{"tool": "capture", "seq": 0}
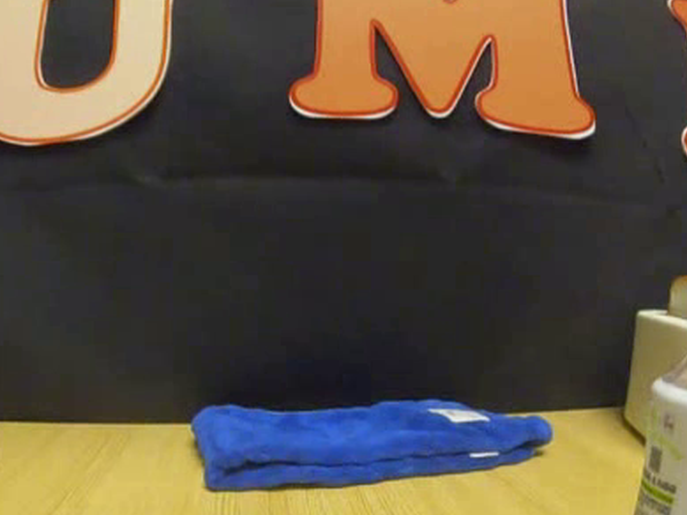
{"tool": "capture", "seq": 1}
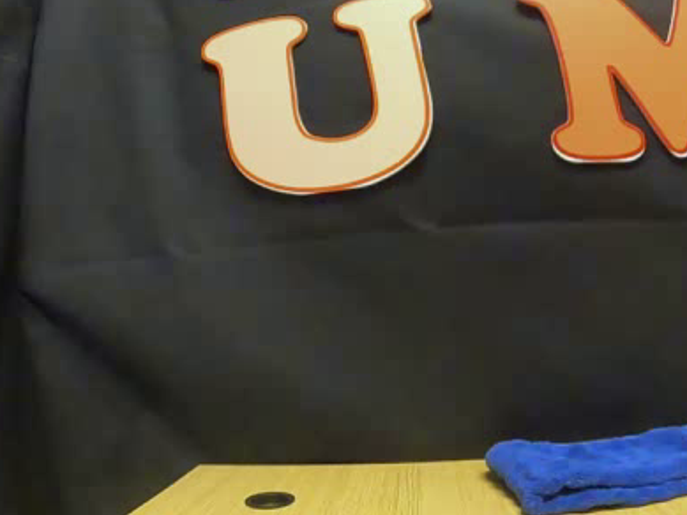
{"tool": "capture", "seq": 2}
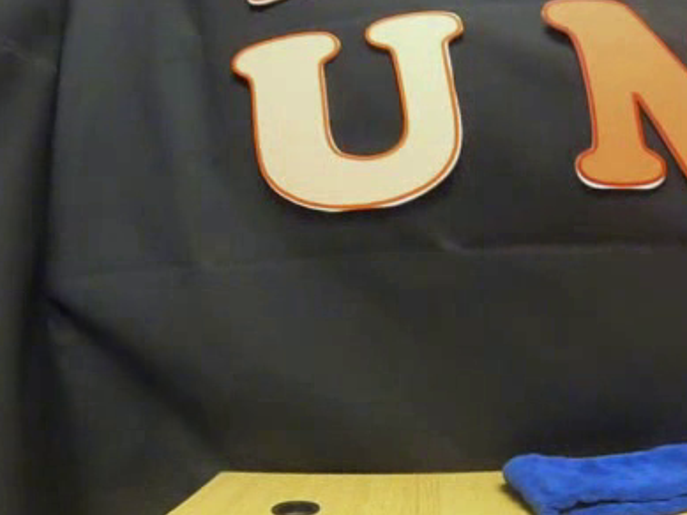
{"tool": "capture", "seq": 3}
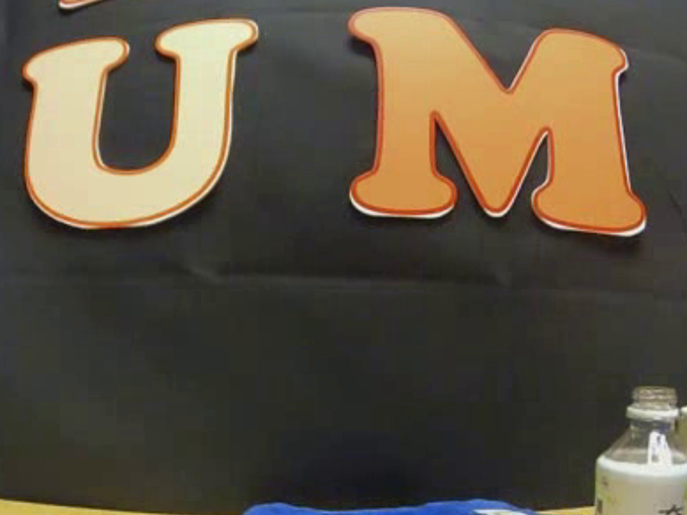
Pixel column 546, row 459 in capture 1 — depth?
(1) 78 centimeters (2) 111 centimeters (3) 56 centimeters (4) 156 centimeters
3
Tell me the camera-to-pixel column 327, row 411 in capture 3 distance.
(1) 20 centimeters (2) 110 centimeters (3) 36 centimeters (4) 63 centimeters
4
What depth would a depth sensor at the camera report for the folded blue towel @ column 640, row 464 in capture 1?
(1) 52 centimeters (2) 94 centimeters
1
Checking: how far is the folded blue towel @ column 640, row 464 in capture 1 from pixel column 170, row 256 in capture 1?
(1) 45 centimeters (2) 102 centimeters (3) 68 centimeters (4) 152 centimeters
3
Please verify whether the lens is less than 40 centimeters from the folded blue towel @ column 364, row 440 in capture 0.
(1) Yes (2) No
2
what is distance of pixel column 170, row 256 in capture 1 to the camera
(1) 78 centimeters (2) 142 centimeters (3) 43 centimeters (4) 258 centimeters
1
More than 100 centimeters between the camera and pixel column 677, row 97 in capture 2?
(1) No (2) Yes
1
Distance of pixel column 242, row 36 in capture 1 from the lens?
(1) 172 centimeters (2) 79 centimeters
2
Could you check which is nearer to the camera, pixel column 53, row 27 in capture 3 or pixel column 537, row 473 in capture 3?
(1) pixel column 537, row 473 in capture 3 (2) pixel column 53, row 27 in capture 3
1
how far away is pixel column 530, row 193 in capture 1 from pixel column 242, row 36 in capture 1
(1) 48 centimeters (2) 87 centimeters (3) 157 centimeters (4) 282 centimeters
1
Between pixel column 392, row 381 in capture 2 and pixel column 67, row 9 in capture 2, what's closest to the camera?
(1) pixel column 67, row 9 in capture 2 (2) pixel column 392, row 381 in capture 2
2
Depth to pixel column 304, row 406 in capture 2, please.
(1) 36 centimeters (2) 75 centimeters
2
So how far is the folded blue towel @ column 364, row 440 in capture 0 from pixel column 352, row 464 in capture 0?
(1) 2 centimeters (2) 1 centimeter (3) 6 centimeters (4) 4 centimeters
4
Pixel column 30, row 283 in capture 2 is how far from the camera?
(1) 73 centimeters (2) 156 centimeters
1
